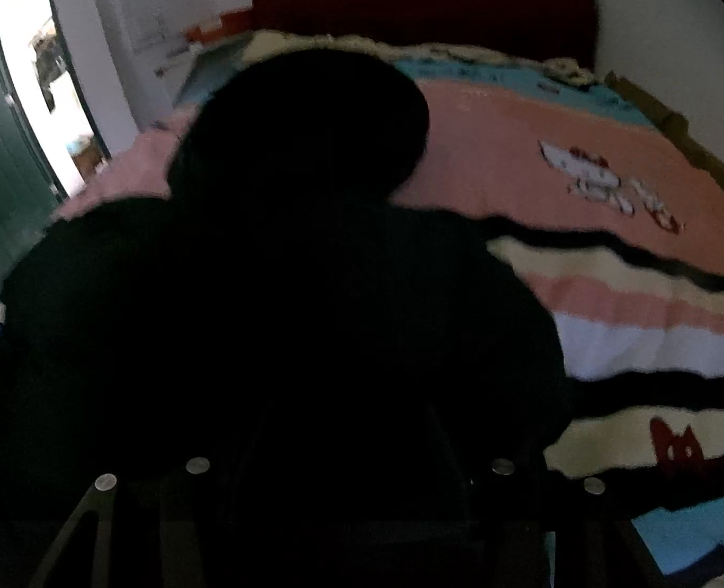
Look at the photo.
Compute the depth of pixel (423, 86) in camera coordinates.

~66.8 cm

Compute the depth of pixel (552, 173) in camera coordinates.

~39.4 cm

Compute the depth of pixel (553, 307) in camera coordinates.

~23.8 cm

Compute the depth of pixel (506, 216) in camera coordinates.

~32.7 cm

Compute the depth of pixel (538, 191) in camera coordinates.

~36.1 cm

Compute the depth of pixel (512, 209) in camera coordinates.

~33.5 cm

